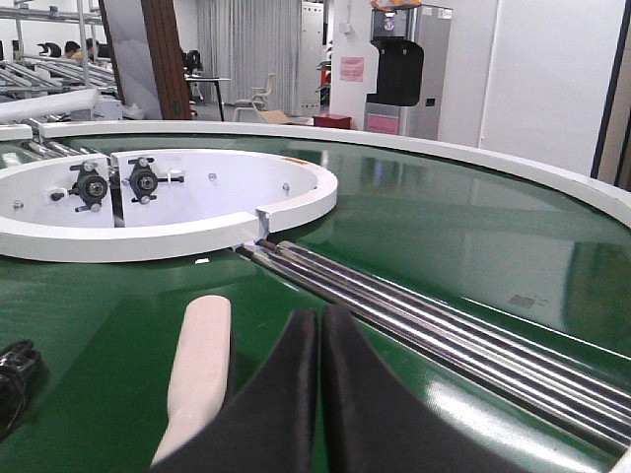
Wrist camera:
camera depth of the surface at 473,393: 401 millimeters
camera depth of the surface at 319,249: 696 millimeters
camera depth of the surface at 357,459: 60 millimeters
camera depth of the surface at 588,437: 358 millimeters
camera depth of the surface at 24,149: 1288 millimeters
camera depth of the surface at 285,431: 68 millimeters
the surface at 357,459–the surface at 473,393 distance: 380 millimeters
